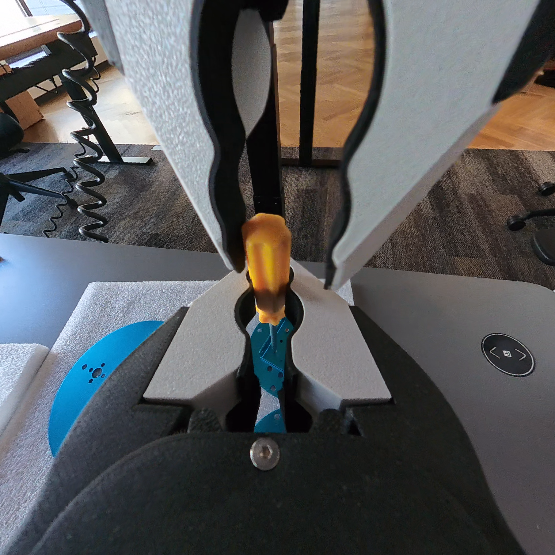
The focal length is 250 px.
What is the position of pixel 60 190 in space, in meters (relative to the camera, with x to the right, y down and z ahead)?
(-1.506, -0.598, 1.690)

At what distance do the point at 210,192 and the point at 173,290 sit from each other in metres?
0.209

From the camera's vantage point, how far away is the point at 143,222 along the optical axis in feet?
4.668

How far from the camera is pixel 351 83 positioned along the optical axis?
2.537m

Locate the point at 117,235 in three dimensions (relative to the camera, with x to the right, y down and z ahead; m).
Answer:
(-0.893, -0.229, 1.364)

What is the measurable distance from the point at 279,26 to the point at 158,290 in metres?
5.224

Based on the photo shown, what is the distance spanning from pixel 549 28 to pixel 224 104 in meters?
0.058

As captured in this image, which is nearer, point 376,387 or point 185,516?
point 185,516

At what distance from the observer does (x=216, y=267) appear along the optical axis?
0.273m

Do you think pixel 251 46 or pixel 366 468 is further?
pixel 251 46

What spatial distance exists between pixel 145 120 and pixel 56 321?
9.015ft

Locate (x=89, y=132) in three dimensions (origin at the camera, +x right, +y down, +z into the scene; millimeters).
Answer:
(-325, -248, 424)

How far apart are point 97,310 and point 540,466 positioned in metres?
0.368

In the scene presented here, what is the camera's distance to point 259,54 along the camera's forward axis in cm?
8.1

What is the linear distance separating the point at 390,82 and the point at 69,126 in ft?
11.043

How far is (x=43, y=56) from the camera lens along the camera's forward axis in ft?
3.509

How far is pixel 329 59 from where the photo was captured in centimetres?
305.6

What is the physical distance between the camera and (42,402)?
195mm

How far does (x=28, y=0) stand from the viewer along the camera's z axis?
283.1cm

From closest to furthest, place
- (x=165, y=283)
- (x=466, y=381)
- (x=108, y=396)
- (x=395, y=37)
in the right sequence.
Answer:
(x=395, y=37) < (x=108, y=396) < (x=466, y=381) < (x=165, y=283)

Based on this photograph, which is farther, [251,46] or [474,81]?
[251,46]

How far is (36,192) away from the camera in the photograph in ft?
4.730

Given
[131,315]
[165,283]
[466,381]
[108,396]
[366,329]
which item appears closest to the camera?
[108,396]
